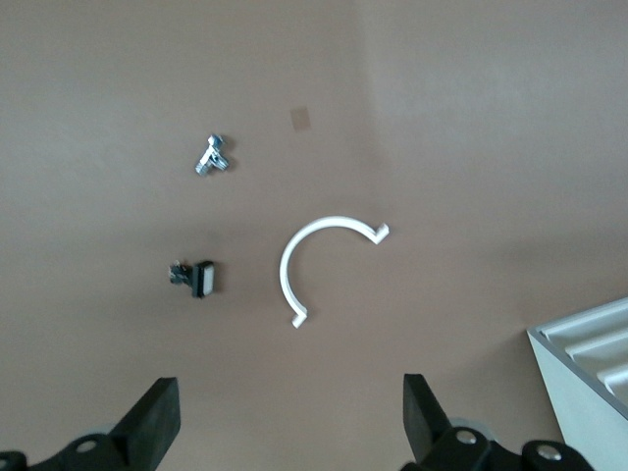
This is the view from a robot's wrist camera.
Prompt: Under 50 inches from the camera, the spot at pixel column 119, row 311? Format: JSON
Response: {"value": true}

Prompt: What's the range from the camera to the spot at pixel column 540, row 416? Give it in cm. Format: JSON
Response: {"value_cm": 59.7}

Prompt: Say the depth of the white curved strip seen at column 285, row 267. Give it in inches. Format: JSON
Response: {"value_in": 21.7}

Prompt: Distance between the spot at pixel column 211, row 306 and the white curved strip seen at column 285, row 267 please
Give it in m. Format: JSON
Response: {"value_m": 0.135}

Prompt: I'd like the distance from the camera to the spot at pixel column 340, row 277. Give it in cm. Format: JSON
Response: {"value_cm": 56.4}

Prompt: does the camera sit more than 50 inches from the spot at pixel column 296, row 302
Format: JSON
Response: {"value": false}

